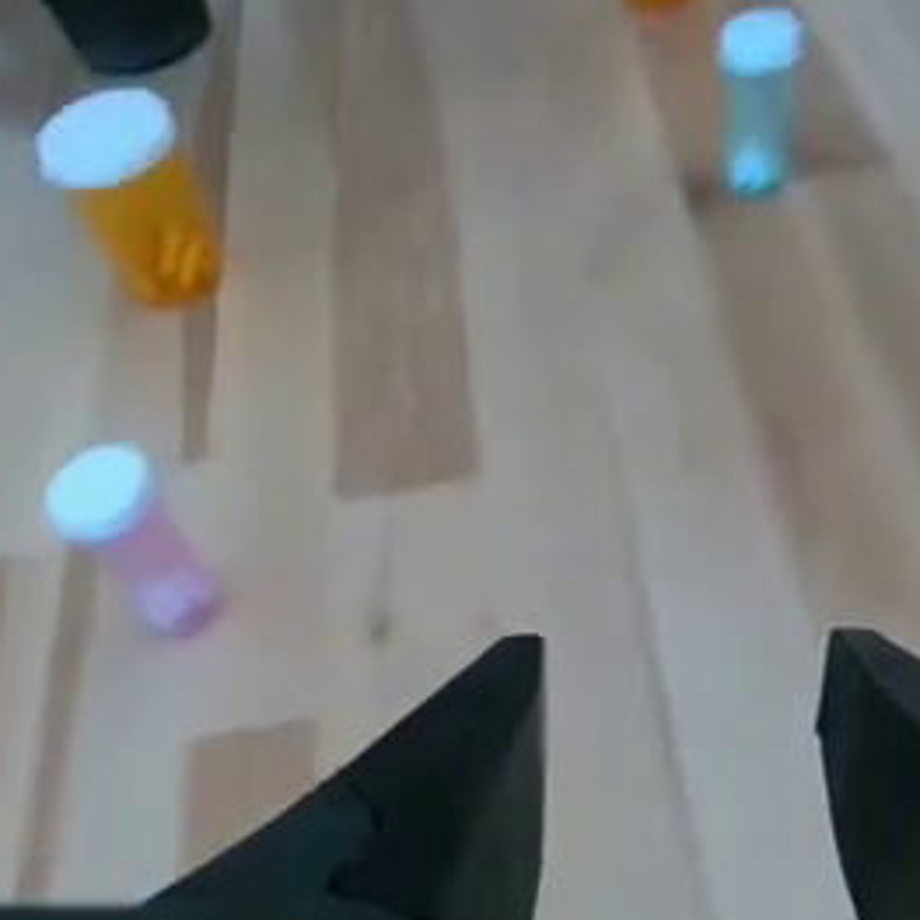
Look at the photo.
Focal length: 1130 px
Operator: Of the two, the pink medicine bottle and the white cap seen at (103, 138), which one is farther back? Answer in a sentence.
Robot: Between the white cap seen at (103, 138) and the pink medicine bottle, the one that lies farther from the camera is the white cap.
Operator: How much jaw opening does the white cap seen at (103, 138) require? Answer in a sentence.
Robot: From the image, the width of the white cap seen at (103, 138) is estimated at 4.6 centimeters.
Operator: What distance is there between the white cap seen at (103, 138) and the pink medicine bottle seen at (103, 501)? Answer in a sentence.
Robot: A straight line from the white cap seen at (103, 138) to the pink medicine bottle seen at (103, 501) would be 15.3 centimeters long.
